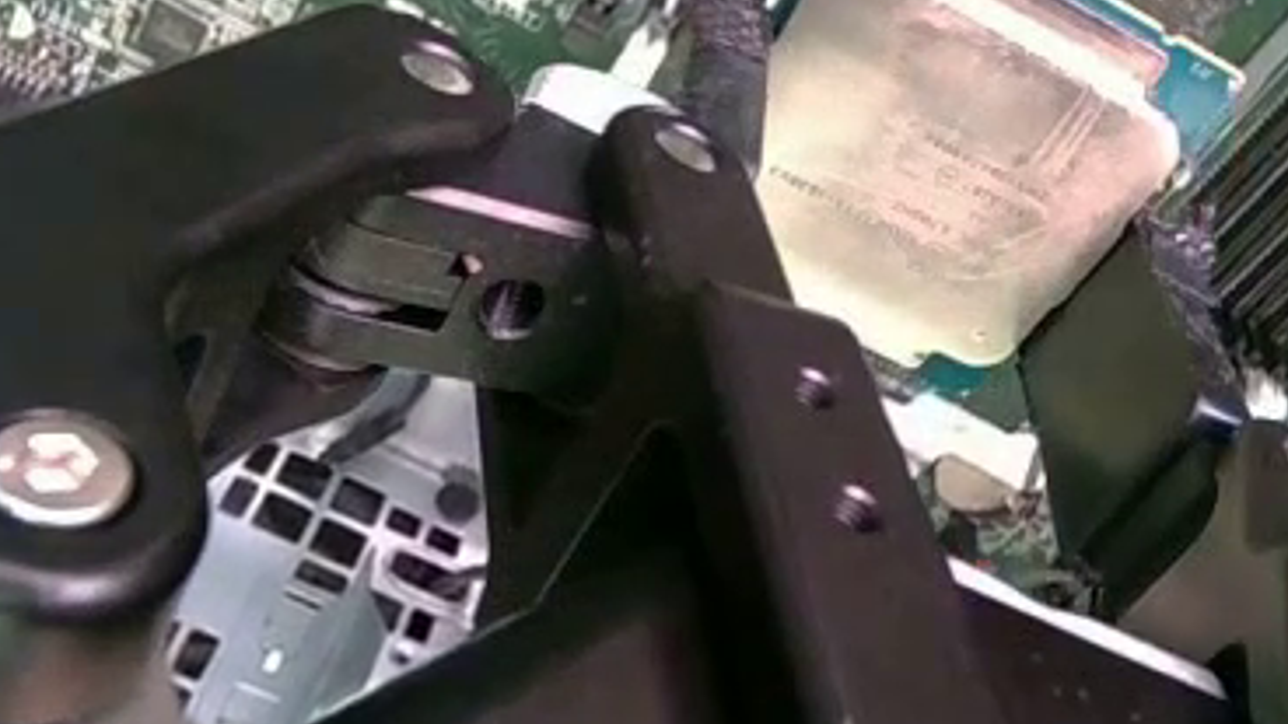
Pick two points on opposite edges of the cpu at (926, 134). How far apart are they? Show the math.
Physical size ~ 4.2 cm
Opposite edges: (771, 45), (1111, 241)
Size in the image = sqrt((1111 - 771)**2 + (241 - 45)**2) = 392 px
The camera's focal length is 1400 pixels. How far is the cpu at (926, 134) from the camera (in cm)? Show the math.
Distance = focal length * physical size / size in the image = 1400 * 4.2 / 392 = 15.0 cm
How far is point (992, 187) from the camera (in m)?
0.145
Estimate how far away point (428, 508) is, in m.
0.326
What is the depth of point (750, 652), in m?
0.071
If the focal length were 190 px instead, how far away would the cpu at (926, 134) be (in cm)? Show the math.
Distance = focal length * physical size / size in the image = 190 * 4.2 / 392 = 2.0 cm
